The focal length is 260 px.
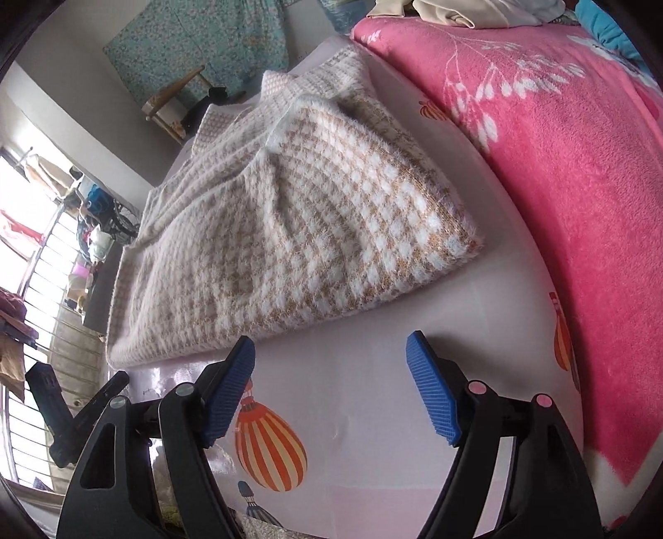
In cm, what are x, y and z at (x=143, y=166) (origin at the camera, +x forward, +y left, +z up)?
(123.2, 121.3, 71.0)

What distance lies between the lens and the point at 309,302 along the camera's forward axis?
0.458 feet

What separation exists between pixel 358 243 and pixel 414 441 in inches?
4.30

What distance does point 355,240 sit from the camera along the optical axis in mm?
137

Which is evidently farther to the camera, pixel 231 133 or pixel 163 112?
pixel 163 112

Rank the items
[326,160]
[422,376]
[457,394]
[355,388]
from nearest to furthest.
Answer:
[457,394] → [422,376] → [355,388] → [326,160]

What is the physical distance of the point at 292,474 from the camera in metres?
0.122

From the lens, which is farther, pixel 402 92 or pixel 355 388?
pixel 402 92

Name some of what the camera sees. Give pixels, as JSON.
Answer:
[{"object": "pink floral blanket", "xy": [559, 166]}]

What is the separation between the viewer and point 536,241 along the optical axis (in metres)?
0.110

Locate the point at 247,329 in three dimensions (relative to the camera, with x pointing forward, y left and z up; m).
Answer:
(0.155, 0.052, -0.035)

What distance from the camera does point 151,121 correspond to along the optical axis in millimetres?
1280

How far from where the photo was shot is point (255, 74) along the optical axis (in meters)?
1.272

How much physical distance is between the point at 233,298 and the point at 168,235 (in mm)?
149

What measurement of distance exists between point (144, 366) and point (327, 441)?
0.257m

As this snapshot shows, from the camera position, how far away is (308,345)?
154 millimetres

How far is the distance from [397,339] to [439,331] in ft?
0.076

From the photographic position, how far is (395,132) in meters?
0.149
